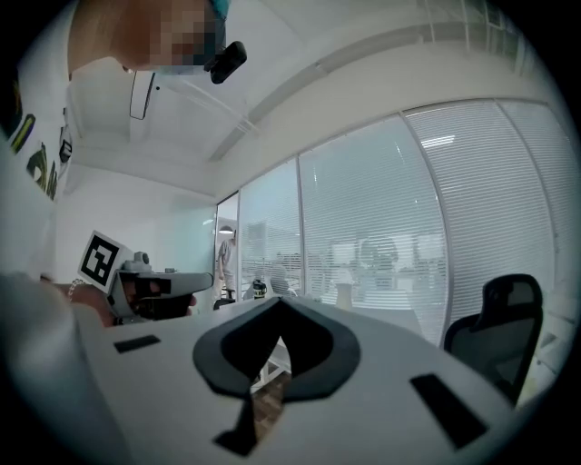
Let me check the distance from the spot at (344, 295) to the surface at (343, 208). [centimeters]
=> 70.2
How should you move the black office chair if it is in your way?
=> Push it slowly and steadily by its backrest, keeping it clear of the table and the glass.
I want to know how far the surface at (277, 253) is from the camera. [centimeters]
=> 146.7
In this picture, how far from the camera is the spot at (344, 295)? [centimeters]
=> 97.9
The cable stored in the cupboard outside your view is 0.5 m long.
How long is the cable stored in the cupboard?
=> 0.5 m
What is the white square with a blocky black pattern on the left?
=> A printed fiducial marker
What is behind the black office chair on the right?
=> Glass panels with horizontal blinds are behind the chair.
